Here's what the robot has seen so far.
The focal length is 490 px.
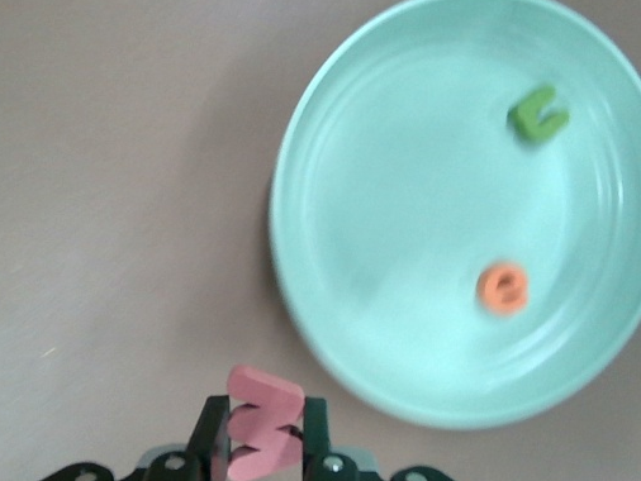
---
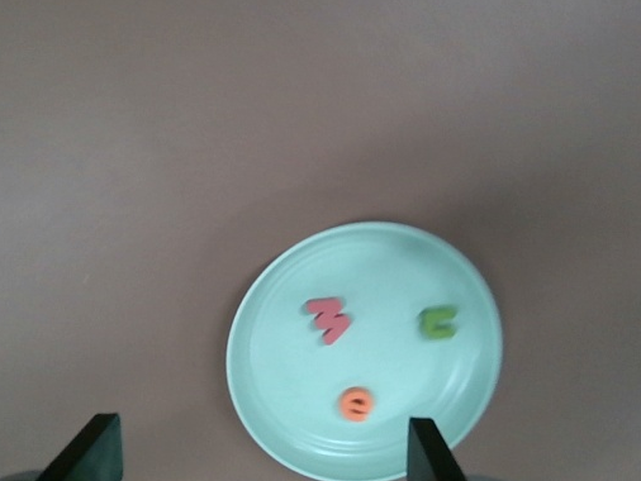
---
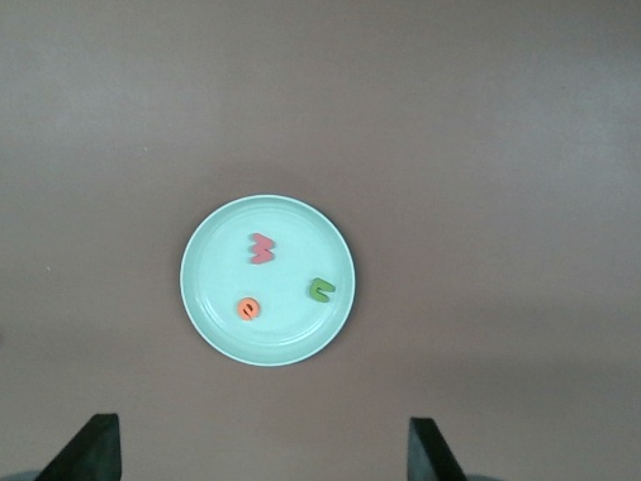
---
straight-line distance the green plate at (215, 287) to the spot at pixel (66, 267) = 184 mm.
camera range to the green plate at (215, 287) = 571 mm.
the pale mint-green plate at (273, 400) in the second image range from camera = 363 mm.
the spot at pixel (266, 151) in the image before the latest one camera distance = 341 mm.
